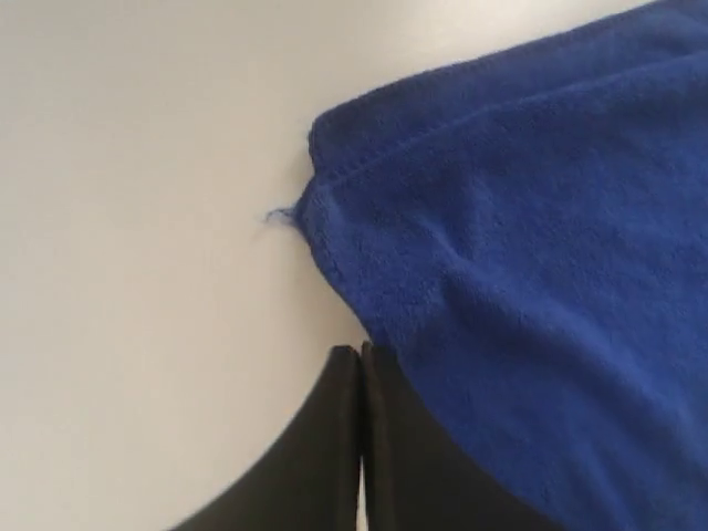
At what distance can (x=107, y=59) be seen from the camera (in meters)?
0.225

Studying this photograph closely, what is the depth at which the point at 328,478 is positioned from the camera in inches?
2.74

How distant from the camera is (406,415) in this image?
86 millimetres

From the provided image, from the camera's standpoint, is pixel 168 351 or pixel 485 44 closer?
pixel 168 351

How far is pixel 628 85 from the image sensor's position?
258 millimetres

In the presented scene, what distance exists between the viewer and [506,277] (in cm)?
22.3

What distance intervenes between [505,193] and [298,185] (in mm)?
89

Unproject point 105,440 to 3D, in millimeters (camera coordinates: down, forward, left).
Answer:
(68, 187, 84)

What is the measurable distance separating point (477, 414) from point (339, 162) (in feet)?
0.372

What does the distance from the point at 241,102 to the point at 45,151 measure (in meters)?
0.077

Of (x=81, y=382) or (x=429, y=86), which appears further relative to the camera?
(x=429, y=86)

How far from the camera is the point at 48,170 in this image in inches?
8.22

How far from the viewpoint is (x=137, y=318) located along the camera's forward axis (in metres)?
0.199

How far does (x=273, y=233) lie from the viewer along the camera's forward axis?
0.217m

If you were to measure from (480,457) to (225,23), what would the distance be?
20.6cm

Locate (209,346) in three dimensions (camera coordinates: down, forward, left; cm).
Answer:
(3.9, 20.1, 5.3)
